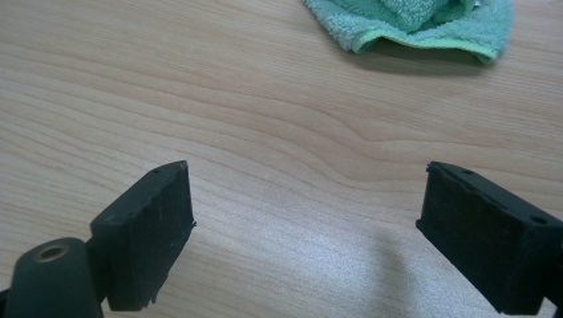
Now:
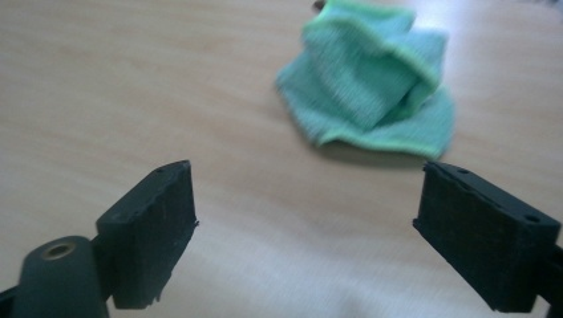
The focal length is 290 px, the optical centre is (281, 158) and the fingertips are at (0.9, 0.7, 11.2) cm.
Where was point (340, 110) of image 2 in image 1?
[381, 10]
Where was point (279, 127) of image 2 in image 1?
[309, 37]
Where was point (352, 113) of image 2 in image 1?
[395, 11]
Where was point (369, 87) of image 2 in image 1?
out of view
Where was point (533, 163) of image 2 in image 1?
out of view
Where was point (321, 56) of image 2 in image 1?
out of view
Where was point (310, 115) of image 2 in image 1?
[345, 19]
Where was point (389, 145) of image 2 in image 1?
[439, 44]
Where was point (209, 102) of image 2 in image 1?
[227, 17]
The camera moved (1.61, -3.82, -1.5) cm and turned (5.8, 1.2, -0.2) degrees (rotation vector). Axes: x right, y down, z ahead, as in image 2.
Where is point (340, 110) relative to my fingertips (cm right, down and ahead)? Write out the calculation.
In image 1: (381, 10)
Lens distortion: small
Corrected for the turn = (381, 10) rotated by (-5.8, -1.2, 0.2) degrees = (370, 46)
Parallax in y = 46 - 110 = -64 px
Pixels from centre = 46 - 158 = -112 px
Depth = (focal length × move down - pixels from centre × move ahead) / parallax = (290 × (-3.82) - (-112) × (-1.5)) / (-64) = (-1107.8 - 168) / (-64) = -1275.8 / (-64) = 19.9 cm
Right of the camera = (x - centre x) × depth / focal length = (340 - 281) × 19.9 / 290 = 4.0 cm
Down from the camera = (y - centre y) × depth / focal length = (110 - 158) × 19.9 / 290 = -3.3 cm
From the fingertips = (right, down, depth) - fingertips = (4.0, -3.3, 19.9) - (0.9, 0.7, 11.2) = (3.1, -4.0, 8.7) cm
Is that point where the fingertips would close? no
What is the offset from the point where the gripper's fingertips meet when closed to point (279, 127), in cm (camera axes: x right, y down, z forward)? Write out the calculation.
In image 1: (309, 37)
Lens distortion: small
Corrected for the turn = (309, 37) rotated by (-5.8, -1.2, 0.2) degrees = (302, 70)
Parallax in y = 70 - 127 = -57 px
Pixels from centre = 70 - 158 = -88 px
Depth = (focal length × move down - pixels from centre × move ahead) / parallax = (290 × (-3.82) - (-88) × (-1.5)) / (-57) = (-1107.8 - 132) / (-57) = -1239.8 / (-57) = 21.8 cm
Right of the camera = (x - centre x) × depth / focal length = (279 - 281) × 21.8 / 290 = -0.2 cm
Down from the camera = (y - centre y) × depth / focal length = (127 - 158) × 21.8 / 290 = -2.3 cm
From the fingertips = (right, down, depth) - fingertips = (-0.2, -2.3, 21.8) - (0.9, 0.7, 11.2) = (-1.1, -3.0, 10.6) cm
Is that point where the fingertips would close? no
